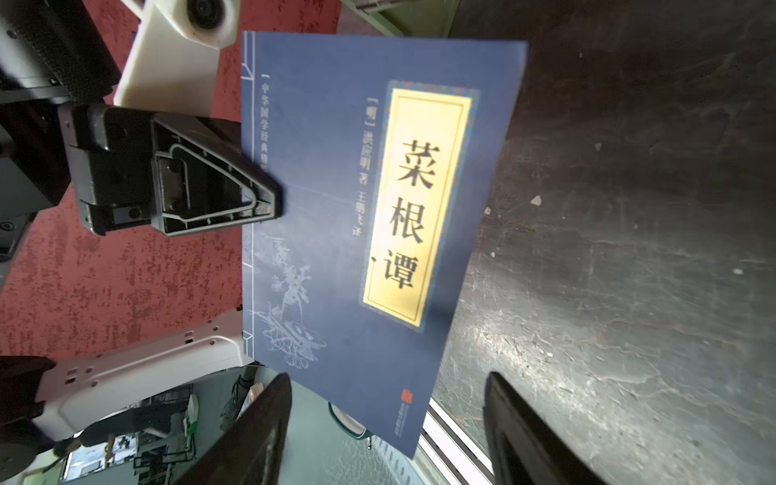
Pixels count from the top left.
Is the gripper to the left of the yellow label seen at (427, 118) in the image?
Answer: Yes.
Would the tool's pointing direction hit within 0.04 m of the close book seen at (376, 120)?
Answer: No.
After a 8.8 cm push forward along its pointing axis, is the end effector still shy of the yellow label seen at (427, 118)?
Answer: No.
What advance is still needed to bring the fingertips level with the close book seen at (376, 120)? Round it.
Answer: 2 in.
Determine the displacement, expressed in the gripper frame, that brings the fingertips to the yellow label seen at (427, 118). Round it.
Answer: 1 in to the right, 3 in up and 2 in forward.
